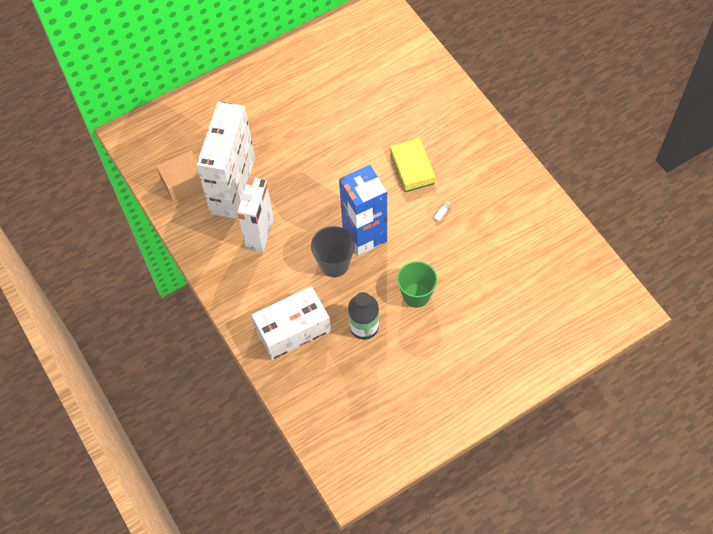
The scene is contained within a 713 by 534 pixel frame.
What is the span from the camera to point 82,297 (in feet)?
10.59

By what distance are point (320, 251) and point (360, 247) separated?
0.08 metres

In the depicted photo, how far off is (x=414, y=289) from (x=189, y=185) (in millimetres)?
531

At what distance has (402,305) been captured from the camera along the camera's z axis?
7.302 feet

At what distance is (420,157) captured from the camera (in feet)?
7.69

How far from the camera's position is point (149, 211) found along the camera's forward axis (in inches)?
92.12

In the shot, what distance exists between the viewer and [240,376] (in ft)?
10.18

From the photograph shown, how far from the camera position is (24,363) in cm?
313.7

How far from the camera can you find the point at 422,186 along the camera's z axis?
2.34 m

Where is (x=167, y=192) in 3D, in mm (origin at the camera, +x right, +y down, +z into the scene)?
(-408, -161, 2359)

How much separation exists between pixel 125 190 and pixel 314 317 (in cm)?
78.6

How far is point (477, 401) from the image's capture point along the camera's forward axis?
6.985 feet

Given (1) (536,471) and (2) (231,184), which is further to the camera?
(1) (536,471)

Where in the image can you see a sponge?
(412, 165)

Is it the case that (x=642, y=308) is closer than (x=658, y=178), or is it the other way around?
(x=642, y=308)

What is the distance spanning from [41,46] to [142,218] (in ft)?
3.73

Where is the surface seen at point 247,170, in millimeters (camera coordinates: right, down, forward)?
(-233, -206, 2346)
